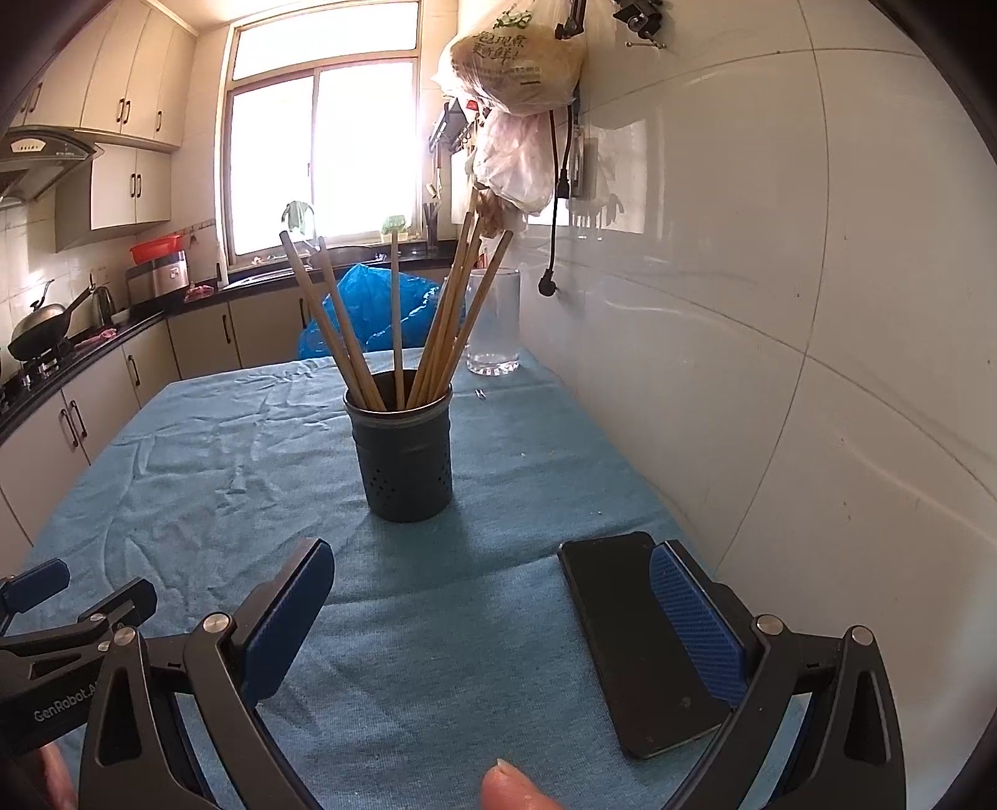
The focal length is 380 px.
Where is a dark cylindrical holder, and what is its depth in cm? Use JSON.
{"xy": [403, 448], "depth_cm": 26.1}
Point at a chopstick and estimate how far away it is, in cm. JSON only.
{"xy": [368, 386], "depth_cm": 27.9}
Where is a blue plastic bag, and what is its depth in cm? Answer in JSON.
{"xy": [365, 288], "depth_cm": 82.9}
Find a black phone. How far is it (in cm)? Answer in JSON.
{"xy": [655, 696], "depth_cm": 16.0}
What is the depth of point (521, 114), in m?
0.523
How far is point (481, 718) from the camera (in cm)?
16.2
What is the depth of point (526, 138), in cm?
61.2
